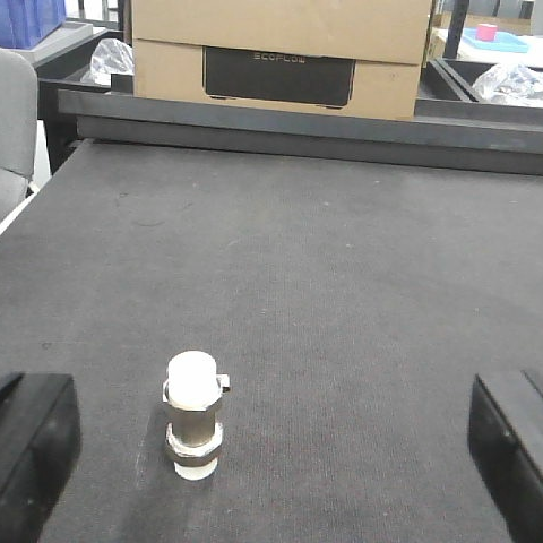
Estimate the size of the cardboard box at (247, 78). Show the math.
Real size ≈ 45.1 cm
Edge pixels: (136, 68), (415, 94)
Size in pixels = √((415 − 136)² + (94 − 68)²) = 280 px
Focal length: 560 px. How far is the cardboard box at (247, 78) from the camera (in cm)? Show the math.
Depth = focal length × real size / size in pixels = 560 × 45.1 / 280 = 90.2 cm
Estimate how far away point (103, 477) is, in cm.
39.9
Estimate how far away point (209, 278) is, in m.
0.62
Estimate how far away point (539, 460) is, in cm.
8.2
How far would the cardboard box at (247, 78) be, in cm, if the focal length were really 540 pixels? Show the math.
Depth = focal length × real size / size in pixels = 540 × 45.1 / 280 = 87.0 cm
